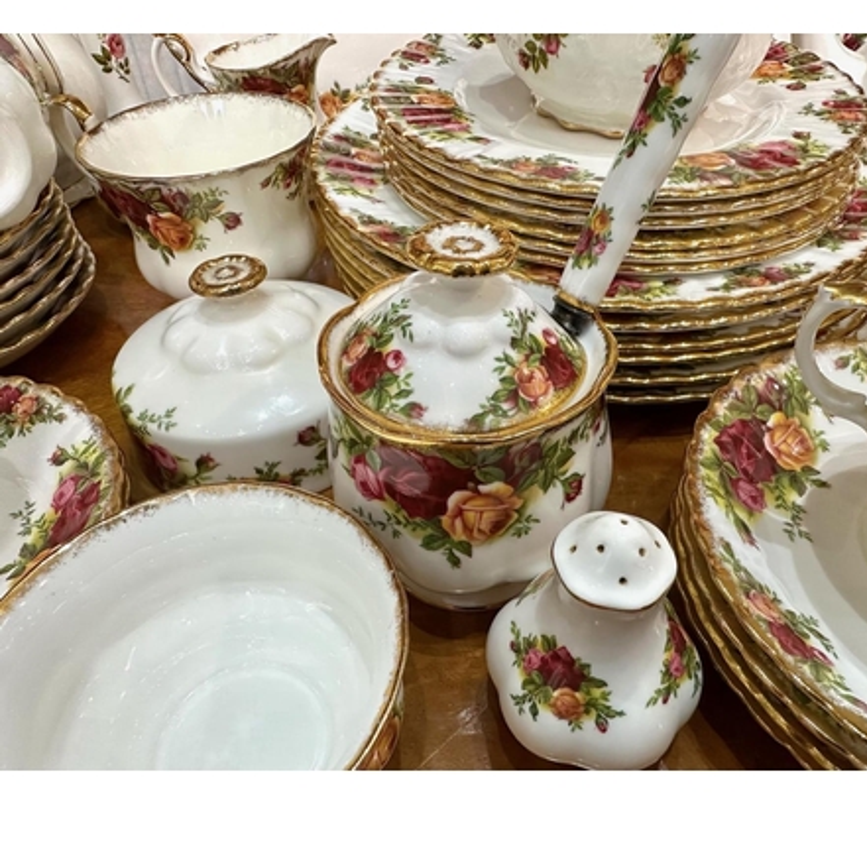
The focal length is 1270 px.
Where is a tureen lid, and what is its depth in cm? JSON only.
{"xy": [459, 341], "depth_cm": 41.3}
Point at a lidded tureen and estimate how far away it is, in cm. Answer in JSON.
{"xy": [466, 415], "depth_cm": 40.8}
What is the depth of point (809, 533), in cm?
44.3
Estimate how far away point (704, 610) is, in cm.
41.0
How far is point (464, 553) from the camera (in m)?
0.42
